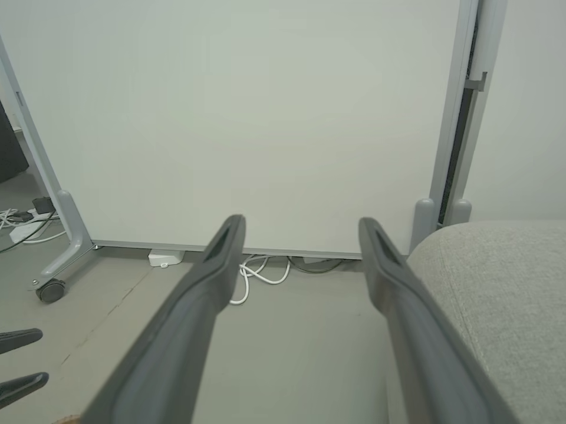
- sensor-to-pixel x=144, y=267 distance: 89.0 cm
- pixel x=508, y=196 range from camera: 57.9 cm
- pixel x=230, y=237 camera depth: 9.5 cm
